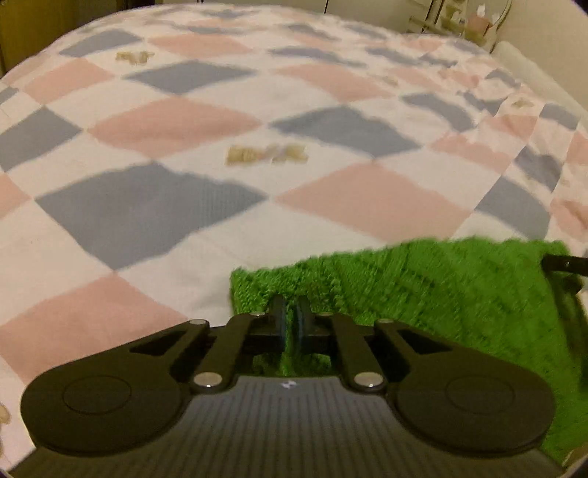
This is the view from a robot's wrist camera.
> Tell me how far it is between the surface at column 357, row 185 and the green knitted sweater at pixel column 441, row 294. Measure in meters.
around 0.139 m
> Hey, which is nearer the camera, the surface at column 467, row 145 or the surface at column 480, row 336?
the surface at column 480, row 336
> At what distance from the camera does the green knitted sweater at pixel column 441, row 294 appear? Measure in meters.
around 0.156 m
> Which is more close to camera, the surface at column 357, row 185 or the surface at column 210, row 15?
the surface at column 357, row 185
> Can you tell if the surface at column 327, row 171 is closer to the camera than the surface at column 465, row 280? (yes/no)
no
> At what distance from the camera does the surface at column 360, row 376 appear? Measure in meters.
around 0.060 m
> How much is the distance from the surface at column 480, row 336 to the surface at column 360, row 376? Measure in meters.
around 0.151 m
